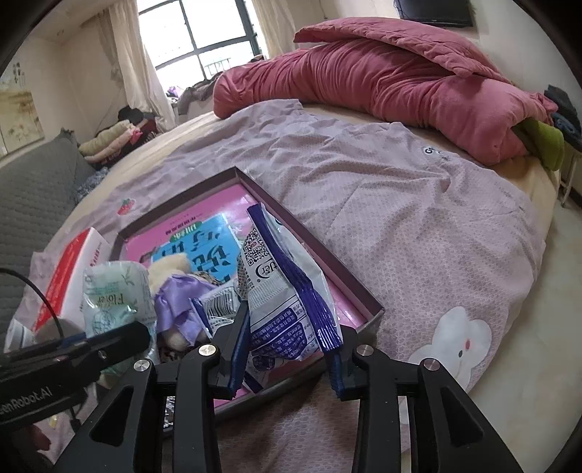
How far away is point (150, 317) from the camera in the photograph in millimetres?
118

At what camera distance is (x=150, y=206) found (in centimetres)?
37.6

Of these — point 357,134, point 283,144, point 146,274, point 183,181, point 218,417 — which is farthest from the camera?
point 183,181

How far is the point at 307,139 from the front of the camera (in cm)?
37.6

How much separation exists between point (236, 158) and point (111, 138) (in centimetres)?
177.6

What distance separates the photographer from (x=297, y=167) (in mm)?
312

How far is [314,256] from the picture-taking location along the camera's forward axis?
190 millimetres

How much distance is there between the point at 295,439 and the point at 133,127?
86.76 inches

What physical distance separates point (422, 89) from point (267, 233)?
42.8 centimetres

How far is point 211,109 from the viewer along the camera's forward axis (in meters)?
2.35

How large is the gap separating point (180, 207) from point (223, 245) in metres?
0.14

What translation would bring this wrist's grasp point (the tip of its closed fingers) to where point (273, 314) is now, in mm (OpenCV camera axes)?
(-8, -6, -26)

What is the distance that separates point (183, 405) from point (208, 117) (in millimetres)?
1524

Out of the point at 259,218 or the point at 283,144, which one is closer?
the point at 259,218

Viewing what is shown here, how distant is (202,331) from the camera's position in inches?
5.17

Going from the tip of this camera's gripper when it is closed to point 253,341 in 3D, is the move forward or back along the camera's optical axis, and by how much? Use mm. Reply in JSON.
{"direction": "back", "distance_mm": 26}

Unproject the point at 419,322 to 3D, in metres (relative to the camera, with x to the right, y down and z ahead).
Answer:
(0.094, 0.052, 0.134)

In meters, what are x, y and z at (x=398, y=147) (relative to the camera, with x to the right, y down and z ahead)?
(0.169, -0.155, 0.288)

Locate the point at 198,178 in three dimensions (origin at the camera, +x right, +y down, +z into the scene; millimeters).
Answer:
(-182, -145, 417)

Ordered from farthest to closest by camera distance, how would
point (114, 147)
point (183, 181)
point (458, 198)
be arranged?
point (114, 147) → point (183, 181) → point (458, 198)

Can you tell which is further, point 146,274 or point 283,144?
point 283,144

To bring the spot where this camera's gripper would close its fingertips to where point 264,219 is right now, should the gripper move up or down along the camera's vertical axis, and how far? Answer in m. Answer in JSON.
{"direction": "up", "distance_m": 0.050}

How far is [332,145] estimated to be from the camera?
1.075 ft

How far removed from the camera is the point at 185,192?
0.32 m

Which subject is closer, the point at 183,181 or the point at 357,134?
the point at 357,134

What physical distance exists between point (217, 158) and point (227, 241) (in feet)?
0.87

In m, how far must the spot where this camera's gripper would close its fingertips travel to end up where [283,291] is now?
0.03
